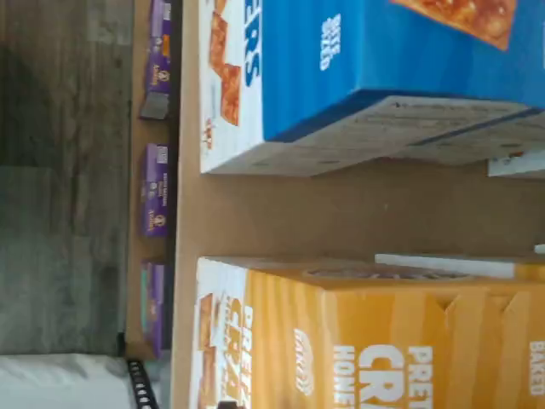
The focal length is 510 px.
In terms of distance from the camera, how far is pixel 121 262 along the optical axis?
39.39 inches

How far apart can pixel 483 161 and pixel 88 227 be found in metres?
0.788

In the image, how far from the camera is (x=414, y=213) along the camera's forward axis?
372 millimetres

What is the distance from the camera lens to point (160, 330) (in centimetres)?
76.2

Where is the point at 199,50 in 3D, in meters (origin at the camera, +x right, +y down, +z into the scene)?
(-0.050, -0.102, 0.323)

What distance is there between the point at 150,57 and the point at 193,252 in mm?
538

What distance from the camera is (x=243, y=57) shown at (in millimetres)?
223

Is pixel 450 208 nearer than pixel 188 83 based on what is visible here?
No

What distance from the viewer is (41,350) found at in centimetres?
94.7

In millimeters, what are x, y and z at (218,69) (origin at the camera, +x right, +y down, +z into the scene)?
(-32, -75, 267)

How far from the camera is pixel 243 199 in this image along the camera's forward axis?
33.2 cm

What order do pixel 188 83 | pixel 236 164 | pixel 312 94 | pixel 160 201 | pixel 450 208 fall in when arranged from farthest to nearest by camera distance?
pixel 160 201, pixel 450 208, pixel 188 83, pixel 236 164, pixel 312 94

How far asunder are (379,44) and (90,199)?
944mm

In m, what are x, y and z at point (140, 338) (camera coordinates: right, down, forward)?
(-0.256, 0.228, 0.944)

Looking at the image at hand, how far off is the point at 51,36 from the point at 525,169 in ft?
2.982

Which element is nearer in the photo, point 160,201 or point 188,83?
point 188,83

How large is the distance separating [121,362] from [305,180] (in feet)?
2.408

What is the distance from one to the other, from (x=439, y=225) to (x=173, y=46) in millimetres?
232

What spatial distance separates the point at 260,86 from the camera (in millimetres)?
201

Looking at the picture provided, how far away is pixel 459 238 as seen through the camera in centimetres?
38.4

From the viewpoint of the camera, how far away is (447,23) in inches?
4.97

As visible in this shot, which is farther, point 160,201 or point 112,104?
point 112,104

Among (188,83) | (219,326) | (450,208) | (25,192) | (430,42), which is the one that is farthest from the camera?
(25,192)
